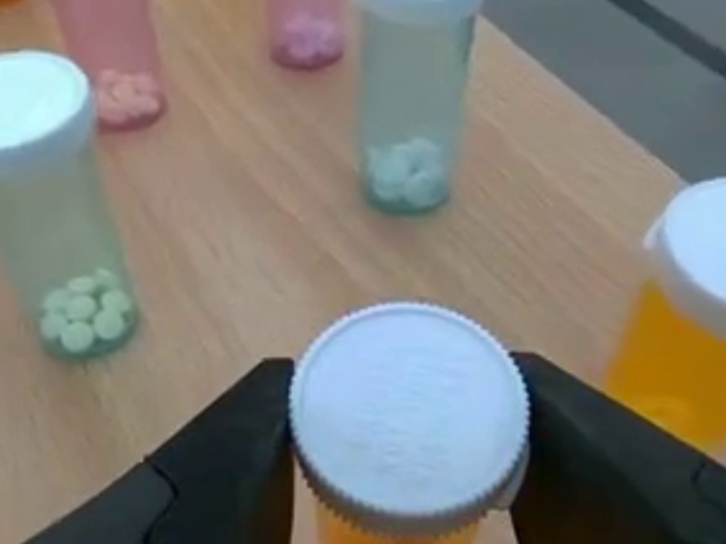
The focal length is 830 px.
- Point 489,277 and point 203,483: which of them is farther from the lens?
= point 489,277
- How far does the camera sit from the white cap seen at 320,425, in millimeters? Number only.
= 89
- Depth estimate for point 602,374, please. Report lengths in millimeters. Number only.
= 175
